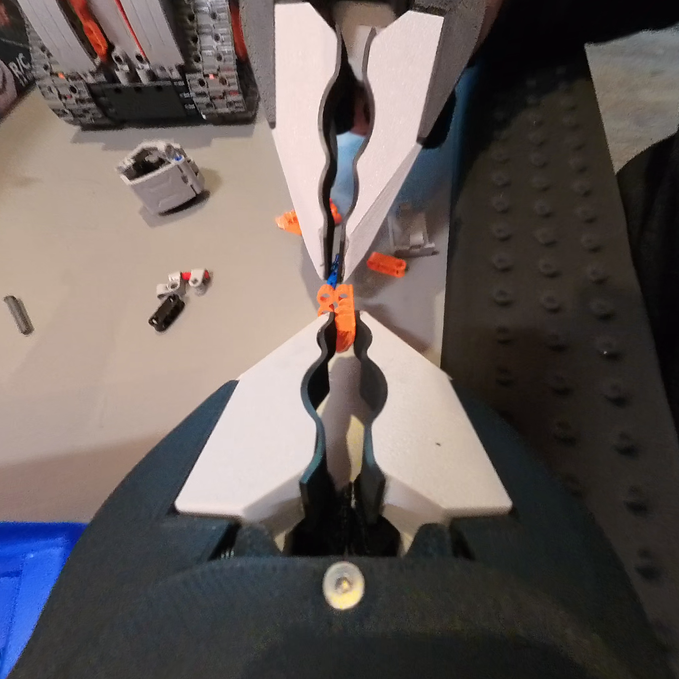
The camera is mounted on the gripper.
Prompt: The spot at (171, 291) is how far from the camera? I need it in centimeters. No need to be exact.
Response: 21 cm

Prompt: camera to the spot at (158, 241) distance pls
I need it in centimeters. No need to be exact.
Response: 24 cm

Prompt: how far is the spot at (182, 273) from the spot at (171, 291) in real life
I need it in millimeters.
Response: 16 mm

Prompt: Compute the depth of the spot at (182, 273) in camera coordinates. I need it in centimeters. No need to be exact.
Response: 22 cm

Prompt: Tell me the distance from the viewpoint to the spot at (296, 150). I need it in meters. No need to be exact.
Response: 0.14 m

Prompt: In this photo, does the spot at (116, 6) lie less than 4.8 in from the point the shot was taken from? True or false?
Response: false

